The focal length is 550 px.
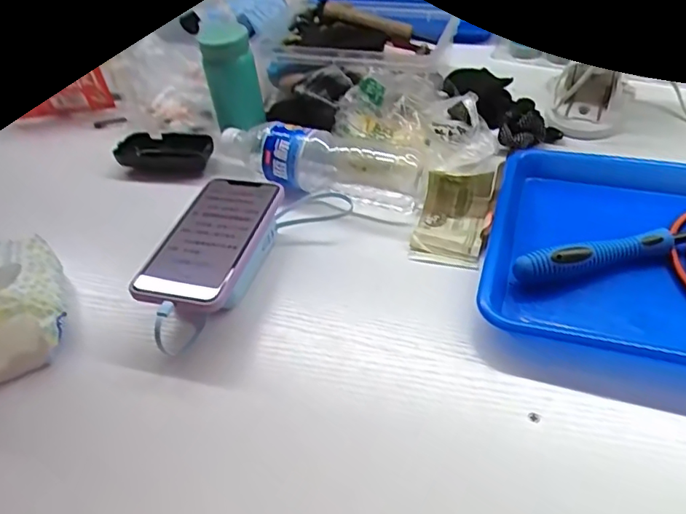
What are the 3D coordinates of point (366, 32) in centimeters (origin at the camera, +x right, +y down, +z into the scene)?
(3.3, -31.4, 76.4)

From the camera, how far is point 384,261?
1.690 ft

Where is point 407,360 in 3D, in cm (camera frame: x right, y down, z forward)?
(5.0, 8.0, 42.1)

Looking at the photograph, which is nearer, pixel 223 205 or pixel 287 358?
pixel 287 358

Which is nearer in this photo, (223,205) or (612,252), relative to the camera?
(612,252)

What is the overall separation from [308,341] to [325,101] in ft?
1.079

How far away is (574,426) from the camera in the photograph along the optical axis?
370 millimetres

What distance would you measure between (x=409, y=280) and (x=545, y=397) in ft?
0.510

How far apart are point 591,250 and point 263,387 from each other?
29.2 cm

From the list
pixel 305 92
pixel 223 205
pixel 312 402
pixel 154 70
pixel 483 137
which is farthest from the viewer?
pixel 154 70

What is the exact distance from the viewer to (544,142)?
2.080 ft

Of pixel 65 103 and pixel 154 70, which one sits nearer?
pixel 154 70

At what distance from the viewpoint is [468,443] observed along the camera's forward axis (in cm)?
38.4

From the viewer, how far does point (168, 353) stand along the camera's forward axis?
0.443 m

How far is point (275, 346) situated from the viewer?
440mm

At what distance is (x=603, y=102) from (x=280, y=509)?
591 mm

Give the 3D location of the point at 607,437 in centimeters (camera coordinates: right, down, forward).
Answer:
(17.6, 12.1, 36.5)

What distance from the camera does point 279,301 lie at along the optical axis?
0.495m

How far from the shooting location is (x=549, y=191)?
563mm

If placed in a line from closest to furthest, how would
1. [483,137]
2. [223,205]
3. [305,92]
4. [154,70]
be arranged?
1. [223,205]
2. [483,137]
3. [305,92]
4. [154,70]

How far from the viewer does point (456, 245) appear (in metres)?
0.504

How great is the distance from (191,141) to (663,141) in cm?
57.7

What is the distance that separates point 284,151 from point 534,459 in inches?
14.74
